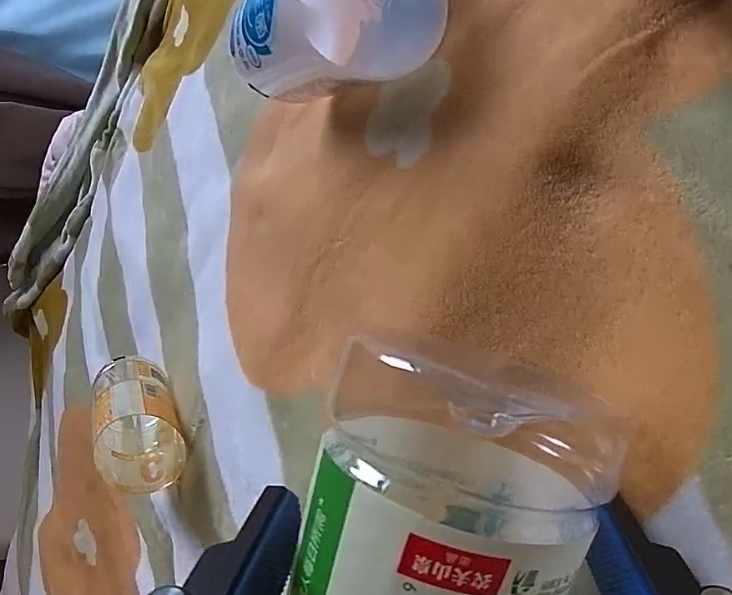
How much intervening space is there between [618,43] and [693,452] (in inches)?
3.84

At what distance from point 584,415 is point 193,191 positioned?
31.7cm

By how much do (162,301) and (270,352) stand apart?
0.619ft

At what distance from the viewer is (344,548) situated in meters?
0.082

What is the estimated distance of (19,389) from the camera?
34.22 inches

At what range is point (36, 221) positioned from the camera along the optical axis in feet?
2.309

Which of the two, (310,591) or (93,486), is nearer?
(310,591)

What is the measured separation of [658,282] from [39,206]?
0.859m

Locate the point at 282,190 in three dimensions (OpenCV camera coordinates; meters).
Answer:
(-0.040, -0.051, 0.236)

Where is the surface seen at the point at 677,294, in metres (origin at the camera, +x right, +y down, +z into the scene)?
(0.063, -0.002, 0.091)

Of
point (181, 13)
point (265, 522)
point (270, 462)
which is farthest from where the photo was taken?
point (181, 13)

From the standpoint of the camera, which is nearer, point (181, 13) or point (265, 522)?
point (265, 522)

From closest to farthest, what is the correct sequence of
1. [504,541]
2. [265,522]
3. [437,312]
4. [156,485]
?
1. [504,541]
2. [265,522]
3. [437,312]
4. [156,485]

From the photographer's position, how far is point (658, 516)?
86mm

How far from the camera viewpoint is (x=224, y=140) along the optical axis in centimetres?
31.3

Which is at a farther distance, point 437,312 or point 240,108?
point 240,108

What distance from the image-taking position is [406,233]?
161 millimetres

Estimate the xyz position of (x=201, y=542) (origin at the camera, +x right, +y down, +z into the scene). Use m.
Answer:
(-0.105, 0.144, 0.276)

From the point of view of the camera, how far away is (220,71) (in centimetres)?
34.2

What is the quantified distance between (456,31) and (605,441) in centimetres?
13.7

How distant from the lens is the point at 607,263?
4.14 inches

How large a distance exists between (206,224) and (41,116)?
2.757ft

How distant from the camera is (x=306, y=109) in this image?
0.767 ft
